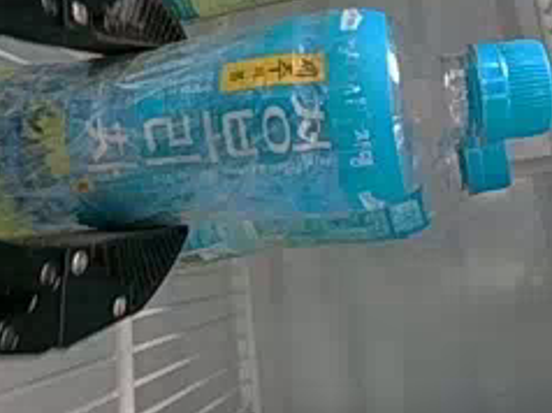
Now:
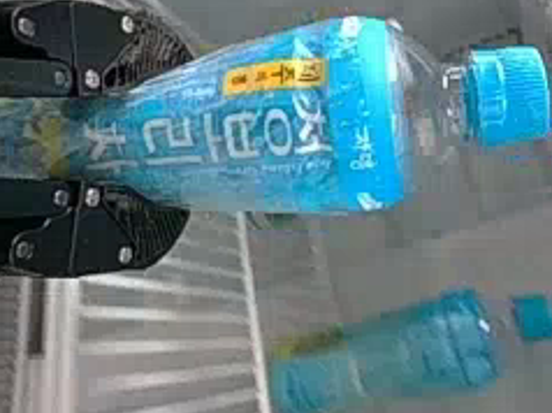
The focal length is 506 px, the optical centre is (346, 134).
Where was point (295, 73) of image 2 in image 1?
moved
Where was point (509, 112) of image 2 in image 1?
moved
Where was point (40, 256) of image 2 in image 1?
on the gripper
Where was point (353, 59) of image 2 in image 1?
moved
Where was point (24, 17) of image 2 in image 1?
moved
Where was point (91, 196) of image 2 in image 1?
moved
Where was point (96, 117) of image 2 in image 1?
moved
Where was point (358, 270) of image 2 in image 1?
hidden
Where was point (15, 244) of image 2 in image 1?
on the gripper
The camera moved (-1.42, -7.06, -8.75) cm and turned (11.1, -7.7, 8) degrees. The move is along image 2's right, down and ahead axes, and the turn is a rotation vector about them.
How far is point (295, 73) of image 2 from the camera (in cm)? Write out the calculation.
Match in image 1: it moved, so can't triangulate
Estimated depth ≈ 12.1 cm
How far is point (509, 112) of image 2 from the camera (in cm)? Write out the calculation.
Match in image 1: it moved, so can't triangulate
Estimated depth ≈ 11.8 cm
